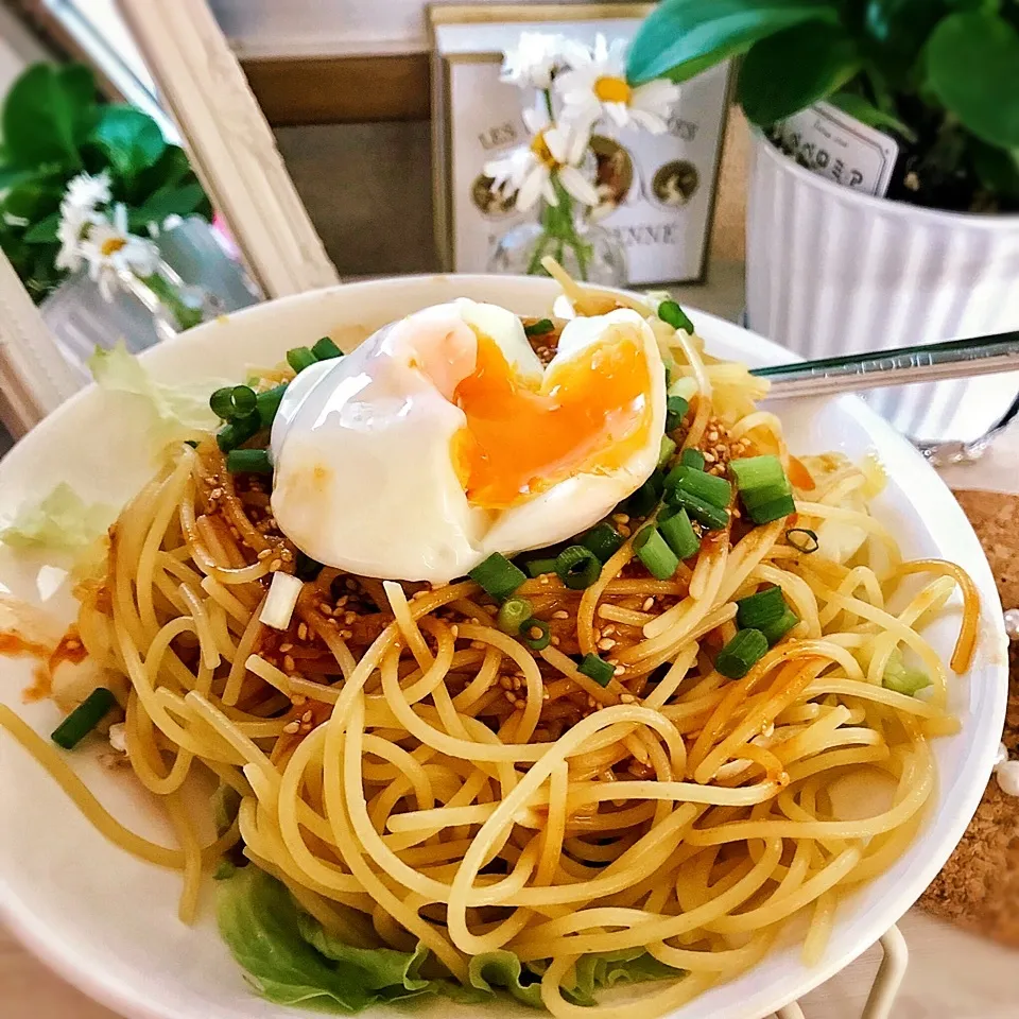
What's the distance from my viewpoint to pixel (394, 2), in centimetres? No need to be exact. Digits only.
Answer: 38
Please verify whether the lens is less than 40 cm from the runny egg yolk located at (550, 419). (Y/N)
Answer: Y
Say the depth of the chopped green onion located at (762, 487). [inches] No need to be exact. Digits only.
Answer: 11
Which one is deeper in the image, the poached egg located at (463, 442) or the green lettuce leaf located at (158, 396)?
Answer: green lettuce leaf
